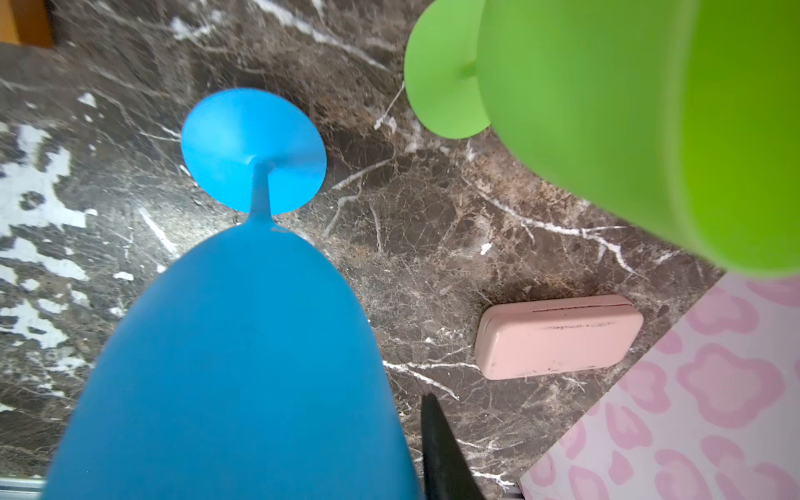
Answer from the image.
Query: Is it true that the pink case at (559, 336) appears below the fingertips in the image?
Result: No.
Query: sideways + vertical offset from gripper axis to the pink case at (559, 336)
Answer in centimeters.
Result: Shift 14.8 cm to the right and 9.3 cm down.
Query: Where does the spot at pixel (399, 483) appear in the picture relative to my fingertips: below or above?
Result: The spot at pixel (399, 483) appears below the fingertips in the picture.
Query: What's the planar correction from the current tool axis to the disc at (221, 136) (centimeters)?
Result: To line the gripper up with the disc at (221, 136) in its own frame, it should move 9.0 cm to the left and 7.3 cm up.
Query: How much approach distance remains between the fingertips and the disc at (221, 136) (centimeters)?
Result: About 8.7 cm, forward only.
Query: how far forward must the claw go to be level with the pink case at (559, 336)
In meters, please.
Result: 0.137 m forward.
